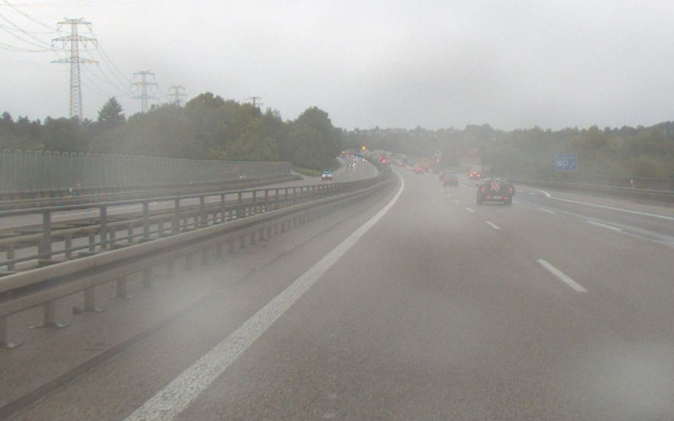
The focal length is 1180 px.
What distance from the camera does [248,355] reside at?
34.5 feet

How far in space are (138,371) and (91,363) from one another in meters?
0.37

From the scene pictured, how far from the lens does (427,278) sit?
1773 cm

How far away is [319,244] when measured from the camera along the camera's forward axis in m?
25.8

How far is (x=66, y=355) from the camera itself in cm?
985

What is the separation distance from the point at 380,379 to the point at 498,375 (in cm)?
97

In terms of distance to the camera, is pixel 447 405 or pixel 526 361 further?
pixel 526 361

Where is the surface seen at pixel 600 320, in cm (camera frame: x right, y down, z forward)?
(282, 113, 1253)

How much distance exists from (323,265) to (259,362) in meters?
10.3

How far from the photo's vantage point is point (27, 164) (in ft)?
254

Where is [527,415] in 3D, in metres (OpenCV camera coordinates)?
(1.24, 1.28, 7.66)

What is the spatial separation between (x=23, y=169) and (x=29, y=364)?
69.5 metres

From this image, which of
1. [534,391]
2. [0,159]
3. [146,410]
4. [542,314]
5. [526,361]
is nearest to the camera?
[146,410]

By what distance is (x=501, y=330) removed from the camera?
11955 mm

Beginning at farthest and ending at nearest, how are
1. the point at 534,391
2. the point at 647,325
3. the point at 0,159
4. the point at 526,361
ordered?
the point at 0,159
the point at 647,325
the point at 526,361
the point at 534,391

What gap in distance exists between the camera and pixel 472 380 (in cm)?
889

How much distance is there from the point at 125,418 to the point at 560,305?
7362 millimetres

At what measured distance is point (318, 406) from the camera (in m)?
8.08

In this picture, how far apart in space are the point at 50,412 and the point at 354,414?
1.97 m

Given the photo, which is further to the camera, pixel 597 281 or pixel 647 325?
pixel 597 281

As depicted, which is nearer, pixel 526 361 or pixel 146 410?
pixel 146 410

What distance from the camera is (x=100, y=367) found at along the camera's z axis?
31.8ft

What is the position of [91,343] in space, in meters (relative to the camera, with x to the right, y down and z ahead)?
(-2.12, 1.10, 10.62)
